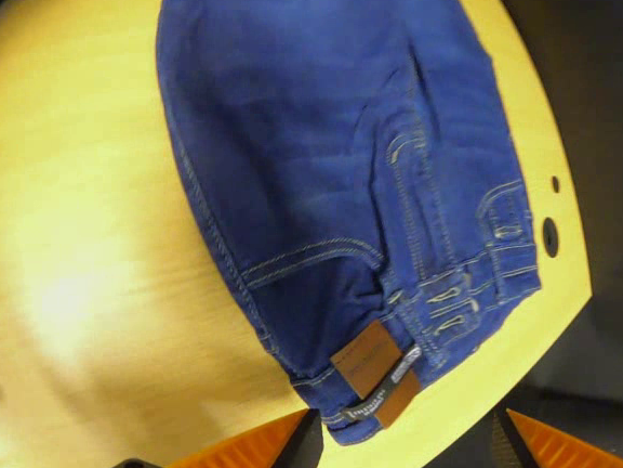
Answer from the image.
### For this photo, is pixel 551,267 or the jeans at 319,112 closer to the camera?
The jeans at 319,112.

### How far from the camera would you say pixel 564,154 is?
The depth is 45.2 centimetres.

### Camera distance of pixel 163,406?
I'd estimate 13.8 centimetres.

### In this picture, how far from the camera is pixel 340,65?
Depth: 21.2 centimetres.

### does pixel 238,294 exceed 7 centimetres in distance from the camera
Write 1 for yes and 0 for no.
1

